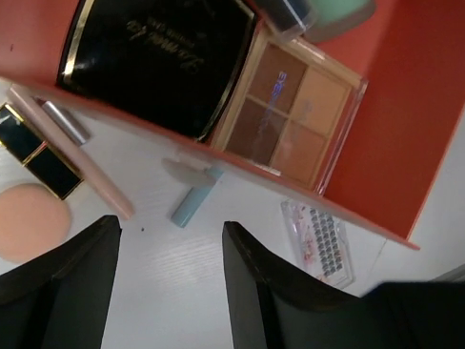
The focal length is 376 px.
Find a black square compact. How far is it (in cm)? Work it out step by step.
Location: (156, 37)
Endpoints: (78, 5), (241, 68)
Span in the image = √((241 − 78)² + (68 − 5)²) = 175 px
True span ≈ 6.6 cm
Distance = focal length × true span ÷ span in the image = 376 × 6.6 ÷ 175 = 14.2 cm
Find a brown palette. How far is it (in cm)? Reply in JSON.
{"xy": [293, 109], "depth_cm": 18.2}
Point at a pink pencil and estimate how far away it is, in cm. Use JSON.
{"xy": [74, 153], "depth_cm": 27.8}
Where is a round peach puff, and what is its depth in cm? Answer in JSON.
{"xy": [25, 224], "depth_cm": 27.1}
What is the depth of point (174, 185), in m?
0.321
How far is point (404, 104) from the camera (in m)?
0.170
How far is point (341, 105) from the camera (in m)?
0.190
